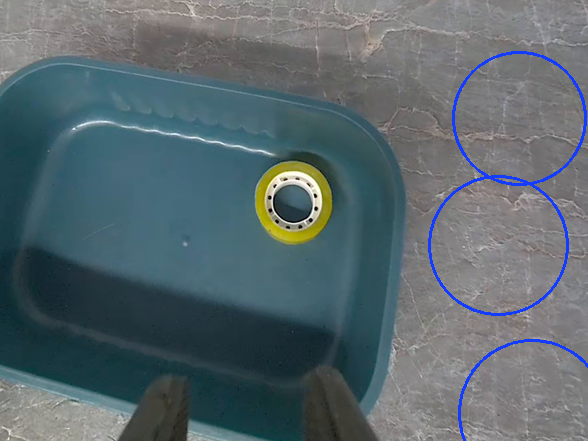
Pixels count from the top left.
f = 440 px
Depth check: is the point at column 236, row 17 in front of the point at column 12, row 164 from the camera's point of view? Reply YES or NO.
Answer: NO
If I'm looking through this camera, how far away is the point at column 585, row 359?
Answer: Maybe 0.294 m.
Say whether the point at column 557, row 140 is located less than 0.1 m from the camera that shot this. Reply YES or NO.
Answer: NO
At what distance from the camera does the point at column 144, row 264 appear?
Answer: I'd estimate 0.288 m.
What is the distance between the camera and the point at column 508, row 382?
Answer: Looks like 0.291 m.
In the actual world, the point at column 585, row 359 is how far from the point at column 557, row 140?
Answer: approx 0.128 m
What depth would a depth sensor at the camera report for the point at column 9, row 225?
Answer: Estimated at 0.273 m.
